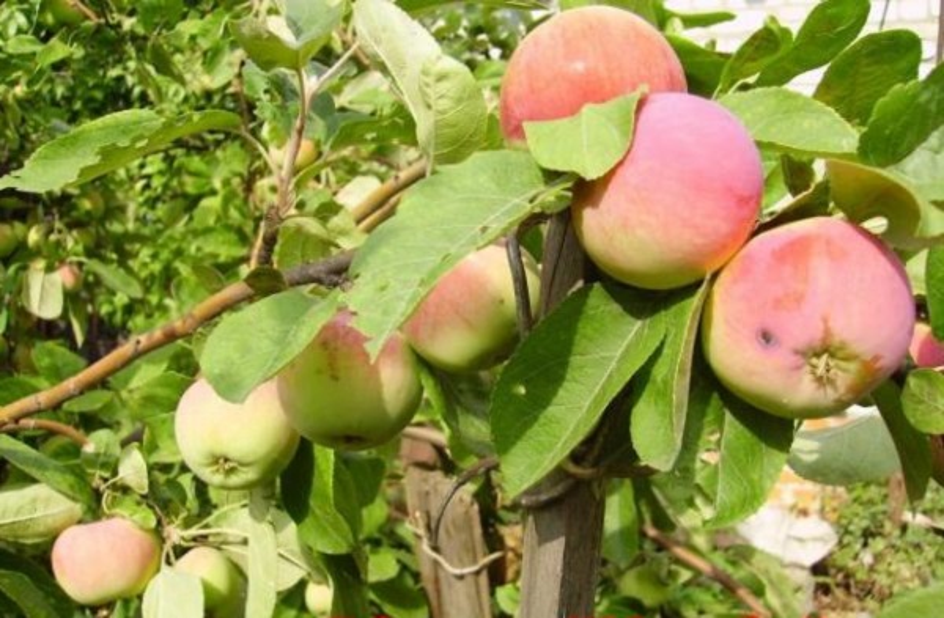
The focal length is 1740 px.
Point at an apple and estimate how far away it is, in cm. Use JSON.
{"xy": [809, 318], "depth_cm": 60.9}
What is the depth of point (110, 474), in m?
0.983
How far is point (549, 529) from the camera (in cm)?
71.6
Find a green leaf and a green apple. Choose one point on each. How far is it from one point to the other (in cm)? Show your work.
Green leaf: at (568, 378), depth ≈ 63.1 cm
Green apple: at (350, 389), depth ≈ 74.7 cm
Offset in the image plane ≈ 8.8 cm
Depth offset = 74.7 − 63.1 = 11.6 cm
Total distance = √(offset in the image plane² + depth offset²) = √(8.8² + 11.6²) = 14.6 cm
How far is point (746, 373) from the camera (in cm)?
61.7
